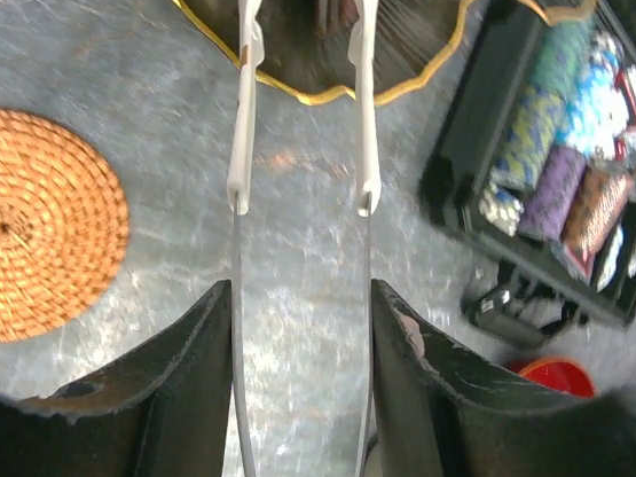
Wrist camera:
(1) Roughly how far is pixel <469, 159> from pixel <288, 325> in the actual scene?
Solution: 0.171 m
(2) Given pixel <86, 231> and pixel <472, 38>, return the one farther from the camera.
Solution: Pixel <472, 38>
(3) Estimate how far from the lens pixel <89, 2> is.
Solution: 0.229 m
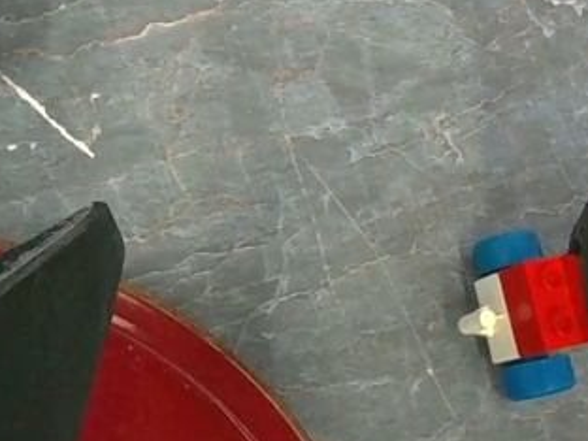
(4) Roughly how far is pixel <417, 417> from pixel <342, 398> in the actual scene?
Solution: 0.030 m
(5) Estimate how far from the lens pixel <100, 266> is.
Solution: 0.143 m
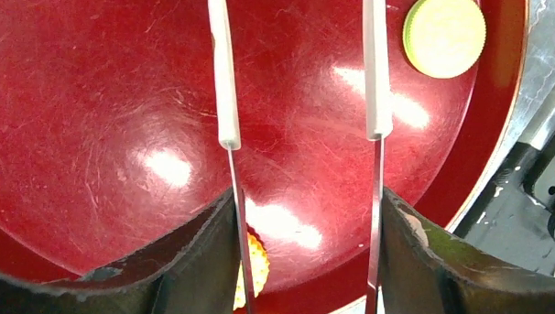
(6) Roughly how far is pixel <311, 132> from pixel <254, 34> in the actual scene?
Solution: 0.058 m
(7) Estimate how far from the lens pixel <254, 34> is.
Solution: 0.194 m
